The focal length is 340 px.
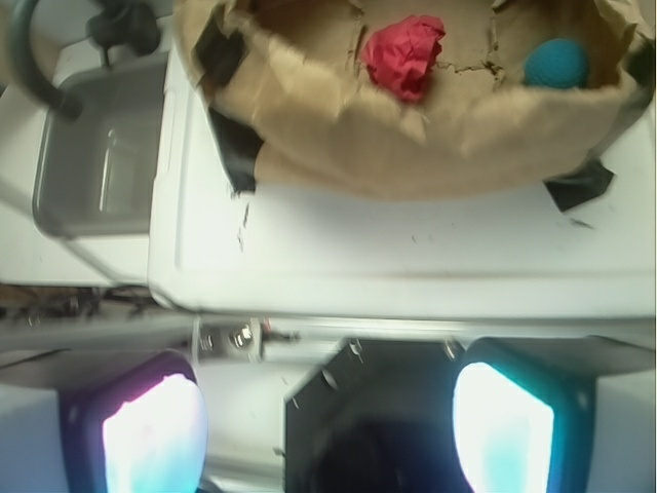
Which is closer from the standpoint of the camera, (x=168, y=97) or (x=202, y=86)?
(x=202, y=86)

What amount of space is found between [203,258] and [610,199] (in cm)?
30.1

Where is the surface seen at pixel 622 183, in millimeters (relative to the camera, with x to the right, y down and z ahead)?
(213, -47, 212)

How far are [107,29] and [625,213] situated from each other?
46.8cm

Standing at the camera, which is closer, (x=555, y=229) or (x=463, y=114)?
(x=463, y=114)

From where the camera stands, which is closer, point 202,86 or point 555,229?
point 202,86

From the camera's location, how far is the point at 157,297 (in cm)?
28.2

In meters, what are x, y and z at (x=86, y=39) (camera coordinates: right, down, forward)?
(-0.271, -0.255, 0.374)

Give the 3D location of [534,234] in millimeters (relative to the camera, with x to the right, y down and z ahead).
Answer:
(151, -11, 223)

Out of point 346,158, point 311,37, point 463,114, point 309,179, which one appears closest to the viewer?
point 463,114

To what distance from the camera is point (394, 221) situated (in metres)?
0.25

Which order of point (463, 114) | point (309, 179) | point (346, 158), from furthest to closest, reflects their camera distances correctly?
point (309, 179) > point (346, 158) > point (463, 114)

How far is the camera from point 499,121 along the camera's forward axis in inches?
4.59

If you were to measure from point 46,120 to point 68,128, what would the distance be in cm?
3.2

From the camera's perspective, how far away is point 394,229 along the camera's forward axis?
9.68 inches

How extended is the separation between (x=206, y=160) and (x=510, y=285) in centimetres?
25.4

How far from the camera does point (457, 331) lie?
22.1 cm

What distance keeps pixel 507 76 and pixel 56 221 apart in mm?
448

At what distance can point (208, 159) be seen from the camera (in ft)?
0.95

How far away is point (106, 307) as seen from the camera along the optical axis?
31.1 cm

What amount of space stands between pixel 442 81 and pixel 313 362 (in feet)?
0.78

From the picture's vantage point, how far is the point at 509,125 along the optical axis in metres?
0.12

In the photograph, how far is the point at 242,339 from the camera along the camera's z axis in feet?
0.81
